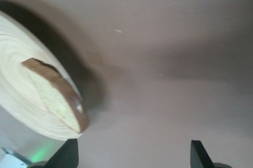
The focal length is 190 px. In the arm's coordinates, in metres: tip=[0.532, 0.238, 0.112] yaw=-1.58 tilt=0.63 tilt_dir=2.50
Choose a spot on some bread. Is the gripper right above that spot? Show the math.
Bread: pixel (56, 96)
Going straight down, the gripper lands at: (174, 73)
Gap right in the picture: about -0.163 m
Gap up in the picture: about -0.047 m
Picture right, in the arm's axes = (cos(yaw), sin(yaw)) = (cos(-1.58), sin(-1.58)) = (-0.009, -1.000)
Picture up, in the arm's axes = (-sin(yaw), cos(yaw)) = (1.000, -0.009)
Move = gap right * picture right + gap up * picture up = -0.163 * (-0.009, -1.000) + (-0.047) * (1.000, -0.009) = (-0.046, 0.163) m
Target = tip + move = (0.532, 0.238) + (-0.046, 0.163) = (0.486, 0.401) m
Length of the move = sqrt((-0.046)^2 + 0.163^2) = 0.169 m
Lined up (within 0.02 m)? 0.169 >= 0.02, so no
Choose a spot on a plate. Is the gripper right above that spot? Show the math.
Plate: pixel (9, 69)
Going straight down, the gripper lands at: (174, 73)
Gap right in the picture: about -0.339 m
Gap up in the picture: about -0.070 m, after correcting for the viewing angle (in raw pixels, the point is above the landing spot)
Picture right, in the arm's axes = (cos(yaw), sin(yaw)) = (cos(-1.58), sin(-1.58)) = (-0.009, -1.000)
Picture up, in the arm's axes = (-sin(yaw), cos(yaw)) = (1.000, -0.009)
Move = gap right * picture right + gap up * picture up = -0.339 * (-0.009, -1.000) + (-0.070) * (1.000, -0.009) = (-0.067, 0.340) m
Target = tip + move = (0.532, 0.238) + (-0.067, 0.340) = (0.465, 0.578) m
Length of the move = sqrt((-0.067)^2 + 0.340^2) = 0.347 m
Lined up (within 0.02 m)? 0.347 >= 0.02, so no
